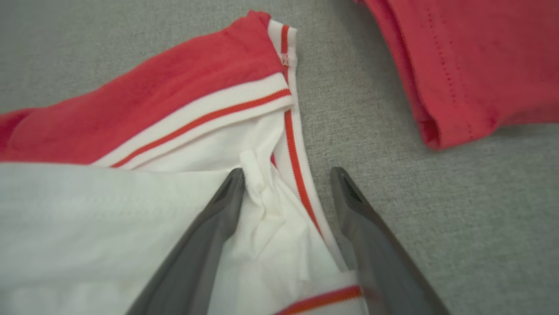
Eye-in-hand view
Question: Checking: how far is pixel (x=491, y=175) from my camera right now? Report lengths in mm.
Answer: About 87 mm.

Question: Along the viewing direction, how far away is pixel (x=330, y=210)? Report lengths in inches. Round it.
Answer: Depth: 4 in.

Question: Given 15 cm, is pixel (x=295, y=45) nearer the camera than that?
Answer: yep

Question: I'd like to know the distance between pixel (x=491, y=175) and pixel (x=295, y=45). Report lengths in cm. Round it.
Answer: Around 11 cm, point to point.

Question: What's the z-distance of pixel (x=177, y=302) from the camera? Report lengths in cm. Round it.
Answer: The depth is 6 cm.

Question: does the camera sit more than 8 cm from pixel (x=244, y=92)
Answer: yep

